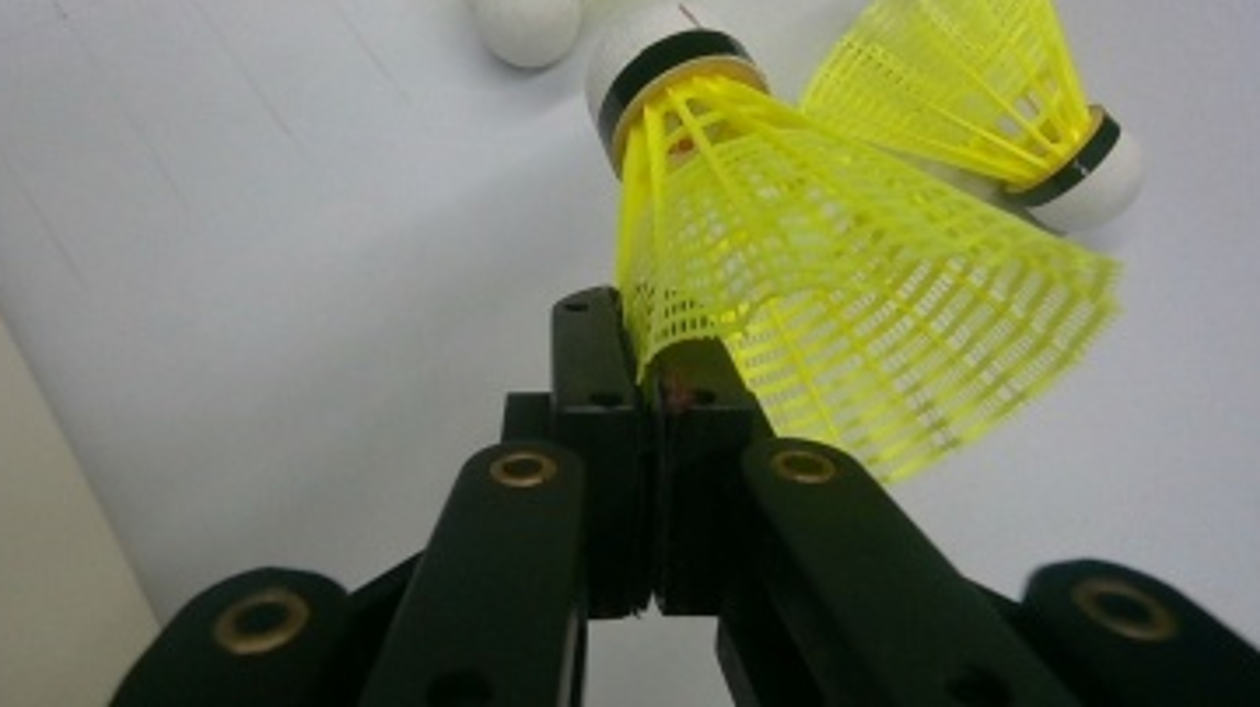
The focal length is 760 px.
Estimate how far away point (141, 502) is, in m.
0.16
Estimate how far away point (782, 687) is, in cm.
7.6
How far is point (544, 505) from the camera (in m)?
0.07
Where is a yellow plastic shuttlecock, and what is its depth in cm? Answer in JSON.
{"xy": [981, 96], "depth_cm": 18.0}
